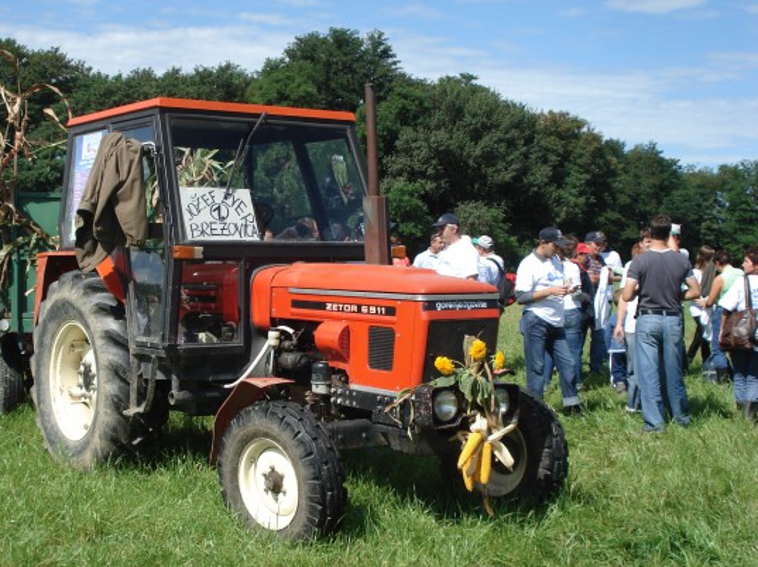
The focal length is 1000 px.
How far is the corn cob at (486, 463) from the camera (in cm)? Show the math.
Edges: (487, 441), (483, 485)
Real span ≈ 22.0 cm
Span in pixels = √((487 - 483)² + (485 - 441)²) = 44 px
Distance = focal length × real span / span in pixels = 1000 × 22.0 / 44 = 500.0 cm
